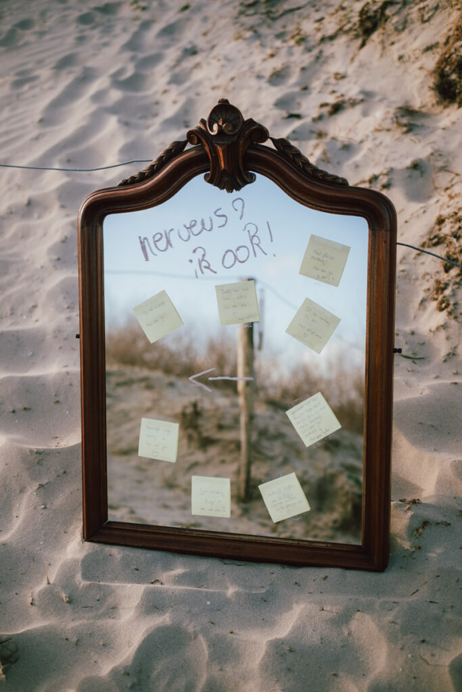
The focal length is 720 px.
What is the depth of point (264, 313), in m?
1.388
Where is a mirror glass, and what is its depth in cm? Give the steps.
Location: (244, 350)
Edge pixels: (225, 192), (247, 532)
Span in pixels = √((247 - 225)² + (532 - 192)²) = 341 px
Physical span ≈ 65.9 cm
Depth = focal length · physical span / span in pixels = 720 · 65.9 / 341 = 139.1 cm
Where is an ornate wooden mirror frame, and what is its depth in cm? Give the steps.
Location: (317, 192)
Edge pixels: (224, 99), (265, 559)
Span in pixels = √((265 - 224)² + (559 - 99)²) = 462 px
Physical span ≈ 86.8 cm
Depth = focal length · physical span / span in pixels = 720 · 86.8 / 462 = 135.3 cm
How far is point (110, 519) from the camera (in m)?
1.458
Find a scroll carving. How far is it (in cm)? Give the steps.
Location: (231, 150)
Edge pixels: (120, 181), (347, 181)
Span in pixels = 347 - 120 = 227 px
Physical span ≈ 41.9 cm
Depth = focal length · physical span / span in pixels = 720 · 41.9 / 227 = 132.9 cm
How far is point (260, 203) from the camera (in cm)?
137.2
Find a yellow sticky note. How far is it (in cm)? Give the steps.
Location: (313, 325)
Edge pixels: (300, 307), (325, 344)
Span in pixels = √((325 - 300)² + (344 - 307)²) = 45 px
Physical span ≈ 8.5 cm
Depth = focal length · physical span / span in pixels = 720 · 8.5 / 45 = 136.0 cm
